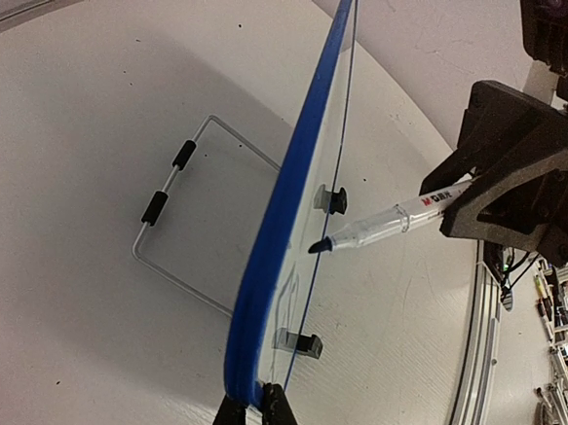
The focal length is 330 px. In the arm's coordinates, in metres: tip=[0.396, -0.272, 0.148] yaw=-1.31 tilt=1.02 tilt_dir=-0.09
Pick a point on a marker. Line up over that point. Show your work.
Marker: pixel (416, 213)
Going straight down, the gripper lands at: (157, 385)
Offset right in the picture ≈ 0.040 m
Offset up in the picture ≈ 0.056 m
Picture right, in the arm's axes = (cos(yaw), sin(yaw)) = (cos(-1.31), sin(-1.31)) = (0.258, -0.966)
Picture up, in the arm's axes = (-sin(yaw), cos(yaw)) = (0.966, 0.258)
Move = offset right × picture right + offset up × picture up = 0.040 × (0.258, -0.966) + 0.056 × (0.966, 0.258) = (0.064, -0.024) m
Target = tip + move = (0.396, -0.272) + (0.064, -0.024) = (0.460, -0.296) m
Distance to move = √(0.064² + (-0.024)²) = 0.068 m
Lined up to begin with (within 0.02 m)? 0.068 ≥ 0.02, so no
